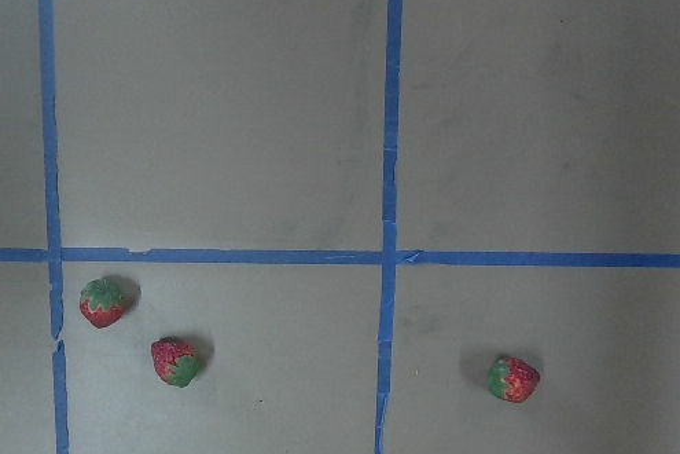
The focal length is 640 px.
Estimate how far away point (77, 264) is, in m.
0.465
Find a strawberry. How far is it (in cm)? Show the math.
Location: (102, 301)
Edge pixels: (85, 285), (118, 318)
Size in pixels = √((118 − 85)² + (318 − 285)²) = 47 px
True size ≈ 3.2 cm
Distance from the camera = focal length × true size ÷ size in pixels = 640 × 3.2 ÷ 47 = 43.6 cm
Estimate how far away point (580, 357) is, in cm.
47.1
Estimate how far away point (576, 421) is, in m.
0.479
